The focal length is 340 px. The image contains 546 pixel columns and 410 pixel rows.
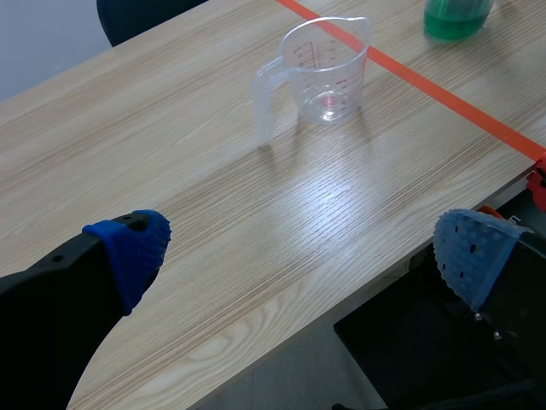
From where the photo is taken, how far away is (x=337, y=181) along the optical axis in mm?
349

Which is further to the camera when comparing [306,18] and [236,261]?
[306,18]

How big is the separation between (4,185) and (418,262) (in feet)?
1.974

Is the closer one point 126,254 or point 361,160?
point 126,254

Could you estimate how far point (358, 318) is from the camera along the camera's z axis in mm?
495

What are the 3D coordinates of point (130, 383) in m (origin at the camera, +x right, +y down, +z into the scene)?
(-0.122, 0.143, 0.278)

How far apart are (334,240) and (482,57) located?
12.08 inches

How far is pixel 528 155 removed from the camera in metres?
0.322

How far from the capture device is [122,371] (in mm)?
284

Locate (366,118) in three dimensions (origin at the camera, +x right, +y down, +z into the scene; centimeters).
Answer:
(10.6, -10.9, 38.9)

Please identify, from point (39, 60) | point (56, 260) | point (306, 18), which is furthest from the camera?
point (39, 60)

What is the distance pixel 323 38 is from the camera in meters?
0.372

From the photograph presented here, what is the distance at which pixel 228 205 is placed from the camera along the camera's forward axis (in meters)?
0.358

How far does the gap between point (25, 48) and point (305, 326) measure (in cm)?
85.9

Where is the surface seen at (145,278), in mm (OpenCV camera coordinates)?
(-39, 20, 99)

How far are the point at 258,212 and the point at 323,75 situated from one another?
0.149 metres

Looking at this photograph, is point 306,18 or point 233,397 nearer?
point 306,18

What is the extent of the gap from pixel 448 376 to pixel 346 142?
0.328m

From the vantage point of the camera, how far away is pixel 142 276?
0.322 feet

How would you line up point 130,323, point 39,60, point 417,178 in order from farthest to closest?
point 39,60
point 417,178
point 130,323

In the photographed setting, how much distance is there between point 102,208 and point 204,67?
26.5 centimetres

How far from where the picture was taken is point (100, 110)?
0.496 m

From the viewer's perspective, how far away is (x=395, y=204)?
322 mm
